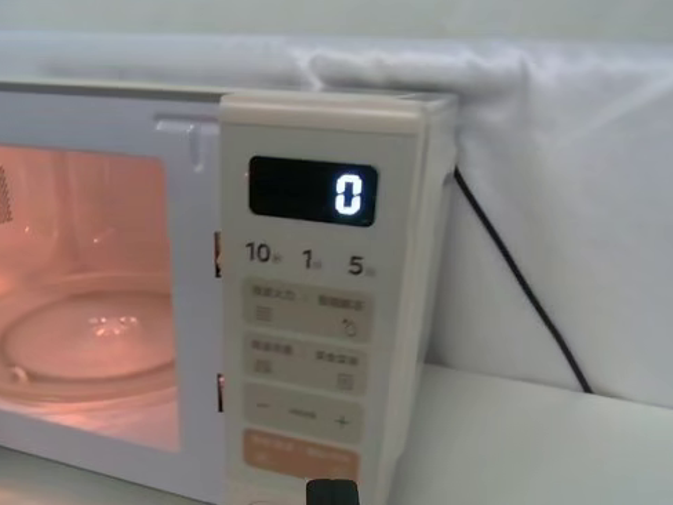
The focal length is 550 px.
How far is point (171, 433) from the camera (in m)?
0.337
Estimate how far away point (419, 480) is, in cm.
39.1
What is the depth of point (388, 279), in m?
0.220
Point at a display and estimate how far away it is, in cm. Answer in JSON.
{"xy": [322, 192], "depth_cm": 21.5}
